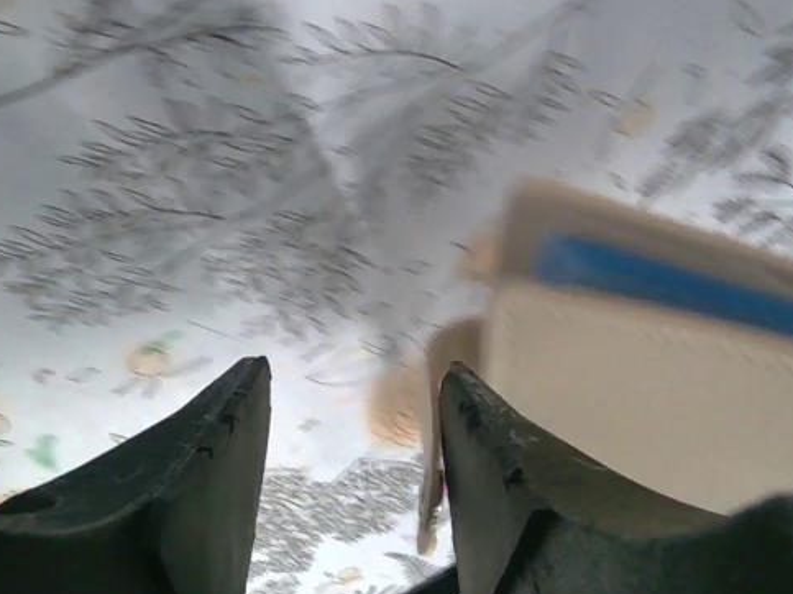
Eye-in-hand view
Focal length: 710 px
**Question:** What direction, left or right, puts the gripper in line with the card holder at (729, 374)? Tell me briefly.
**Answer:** Right, that's it.

